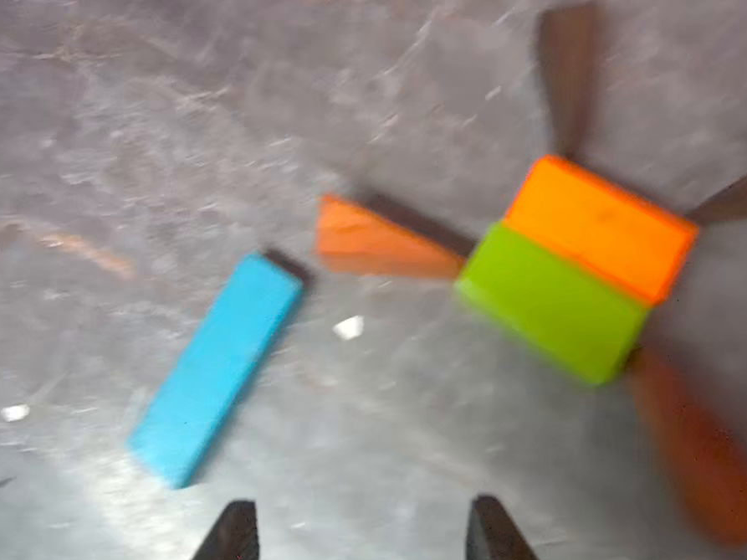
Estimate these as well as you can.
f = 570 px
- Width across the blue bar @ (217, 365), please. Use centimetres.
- 3 centimetres or so.
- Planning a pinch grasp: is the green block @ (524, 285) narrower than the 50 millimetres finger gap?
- Yes.
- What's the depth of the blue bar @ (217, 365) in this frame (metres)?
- It's 0.23 metres away.
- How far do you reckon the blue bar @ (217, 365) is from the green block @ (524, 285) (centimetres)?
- Approximately 13 centimetres.
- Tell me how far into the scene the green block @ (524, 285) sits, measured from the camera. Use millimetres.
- 208 millimetres or so.
